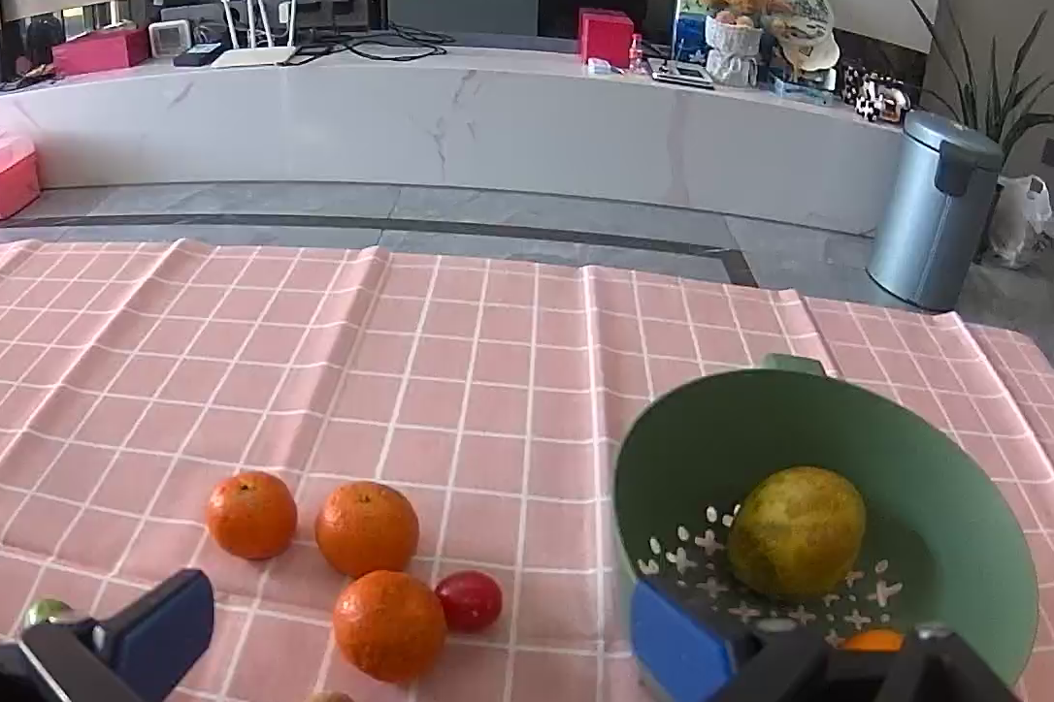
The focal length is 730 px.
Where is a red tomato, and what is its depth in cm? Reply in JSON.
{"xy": [469, 600], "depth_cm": 29.5}
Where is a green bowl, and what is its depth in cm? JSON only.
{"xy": [949, 494], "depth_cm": 27.4}
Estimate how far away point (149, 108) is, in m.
1.621
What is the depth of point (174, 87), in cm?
158.5
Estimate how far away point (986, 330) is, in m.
0.505
